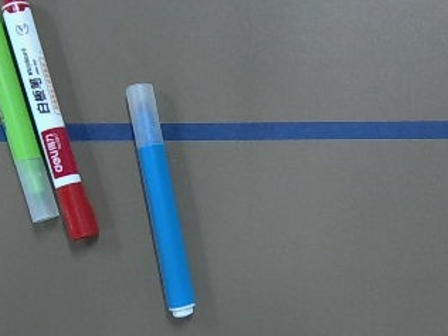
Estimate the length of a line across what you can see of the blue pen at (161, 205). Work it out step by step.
True span ~ 13.4 cm
Edges: (137, 83), (184, 317)
Span in pixels = sqrt((184 - 137)**2 + (317 - 83)**2) = 239 px
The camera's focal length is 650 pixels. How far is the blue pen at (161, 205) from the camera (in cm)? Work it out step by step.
Distance = focal length * true span / span in pixels = 650 * 13.4 / 239 = 36.4 cm
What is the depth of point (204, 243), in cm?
37.9
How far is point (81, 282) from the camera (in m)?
0.38
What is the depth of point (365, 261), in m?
0.37
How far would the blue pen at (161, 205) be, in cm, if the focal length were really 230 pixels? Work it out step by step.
Distance = focal length * true span / span in pixels = 230 * 13.4 / 239 = 12.9 cm
